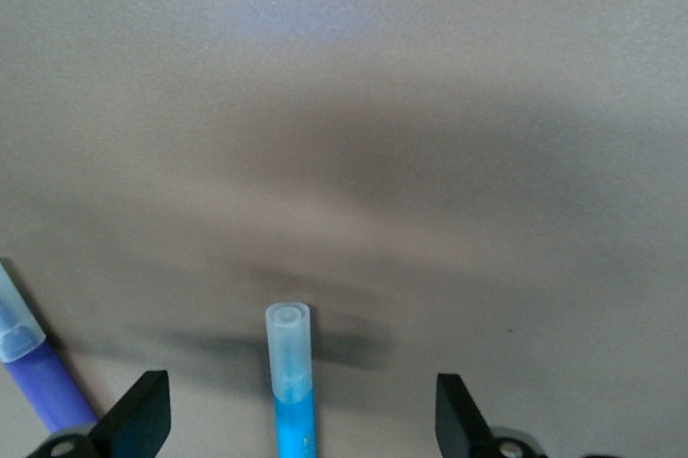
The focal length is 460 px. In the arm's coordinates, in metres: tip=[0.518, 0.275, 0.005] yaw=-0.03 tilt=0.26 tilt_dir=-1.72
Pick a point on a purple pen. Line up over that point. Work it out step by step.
Purple pen: at (20, 348)
Where the gripper would land: (308, 379)
Error right in the picture ≈ -0.103 m
Error up in the picture ≈ 0.014 m
Picture right, in the arm's axes = (cos(yaw), sin(yaw)) = (cos(-0.03), sin(-0.03)) = (1.000, -0.030)
Picture up, in the arm's axes = (-sin(yaw), cos(yaw)) = (0.030, 1.000)
Move = error right * picture right + error up * picture up = -0.103 * (1.000, -0.030) + 0.014 * (0.030, 1.000) = (-0.103, 0.017) m
Target = tip + move = (0.518, 0.275) + (-0.103, 0.017) = (0.415, 0.292) m
Length of the move = sqrt((-0.103)^2 + 0.017^2) = 0.104 m
Lined up to begin with (within 0.02 m)? 0.104 >= 0.02, so no
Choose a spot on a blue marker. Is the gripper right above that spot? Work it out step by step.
Blue marker: at (295, 429)
Where the gripper would land: (308, 379)
Error right in the picture ≈ -0.005 m
Error up in the picture ≈ -0.023 m
Picture right, in the arm's axes = (cos(yaw), sin(yaw)) = (cos(-0.03), sin(-0.03)) = (1.000, -0.030)
Picture up, in the arm's axes = (-sin(yaw), cos(yaw)) = (0.030, 1.000)
Move = error right * picture right + error up * picture up = -0.005 * (1.000, -0.030) + (-0.023) * (0.030, 1.000) = (-0.006, -0.023) m
Target = tip + move = (0.518, 0.275) + (-0.006, -0.023) = (0.512, 0.252) m
Length of the move = sqrt((-0.006)^2 + (-0.023)^2) = 0.024 m
Lined up (within 0.02 m)? 0.024 >= 0.02, so no
